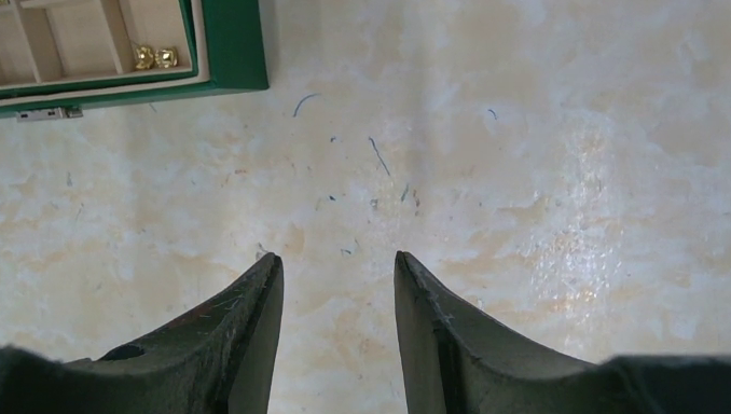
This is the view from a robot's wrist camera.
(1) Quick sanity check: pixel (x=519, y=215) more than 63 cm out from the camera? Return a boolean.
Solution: False
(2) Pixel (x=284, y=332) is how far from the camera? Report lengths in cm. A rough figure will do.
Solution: I'd estimate 31 cm.
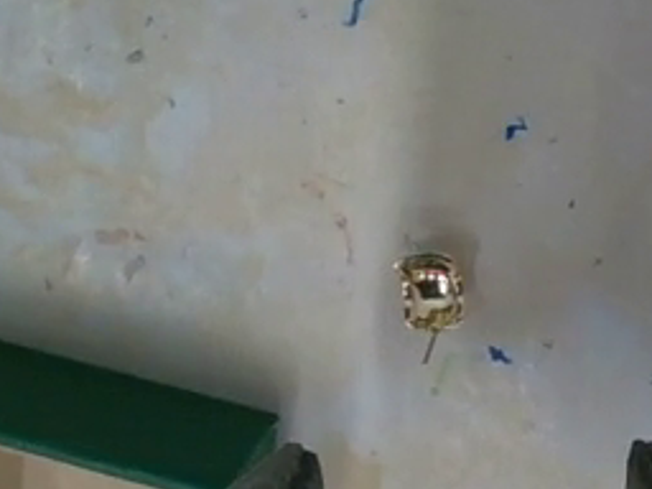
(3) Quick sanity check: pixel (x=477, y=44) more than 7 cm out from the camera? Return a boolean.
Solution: True
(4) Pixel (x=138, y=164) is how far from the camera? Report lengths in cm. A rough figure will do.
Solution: I'd estimate 17 cm.
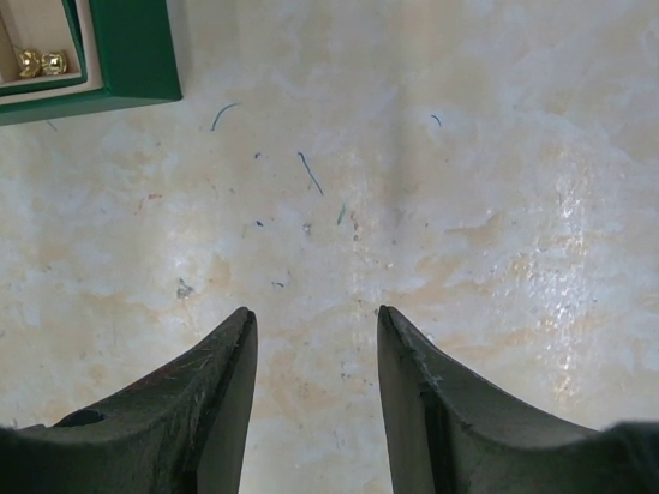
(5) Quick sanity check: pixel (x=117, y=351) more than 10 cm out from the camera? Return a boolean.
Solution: True
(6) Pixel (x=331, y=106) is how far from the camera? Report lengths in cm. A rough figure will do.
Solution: I'd estimate 25 cm.
